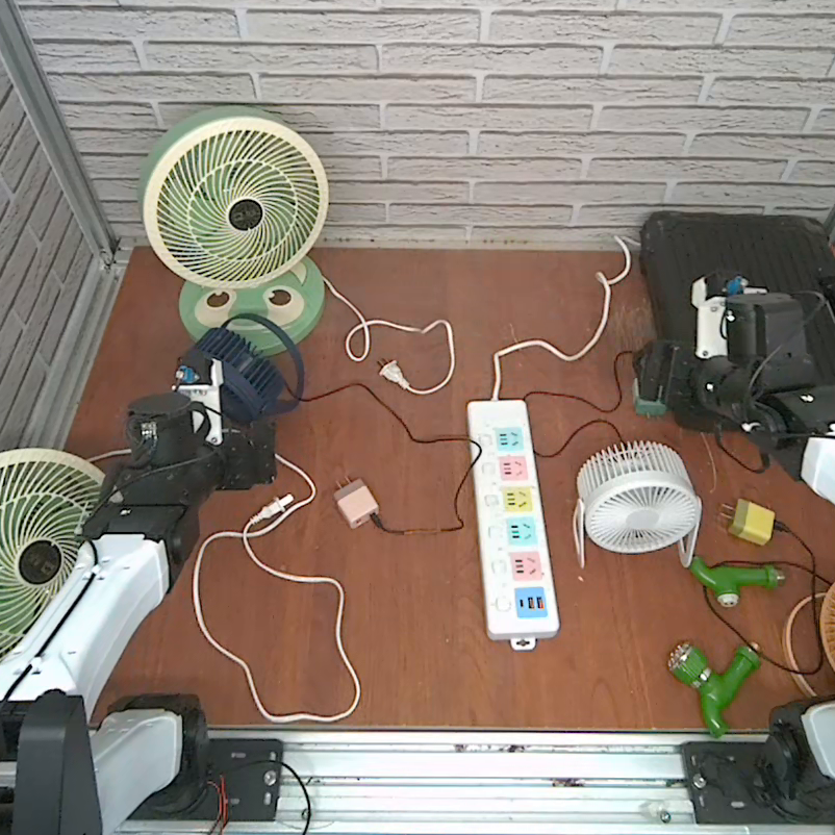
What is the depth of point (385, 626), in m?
0.854
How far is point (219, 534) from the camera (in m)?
0.913
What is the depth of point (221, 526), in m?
0.935
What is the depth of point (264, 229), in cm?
96.6
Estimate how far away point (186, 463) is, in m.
0.665
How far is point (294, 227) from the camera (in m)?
0.990
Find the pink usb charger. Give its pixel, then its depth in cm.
(355, 499), 92.7 cm
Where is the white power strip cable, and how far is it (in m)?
(614, 281), 1.182 m
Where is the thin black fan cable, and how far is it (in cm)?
(334, 391), 102.0 cm
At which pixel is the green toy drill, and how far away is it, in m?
(682, 666), 0.801 m
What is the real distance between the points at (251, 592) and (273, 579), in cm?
2.9
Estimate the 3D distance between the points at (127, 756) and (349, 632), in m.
0.325
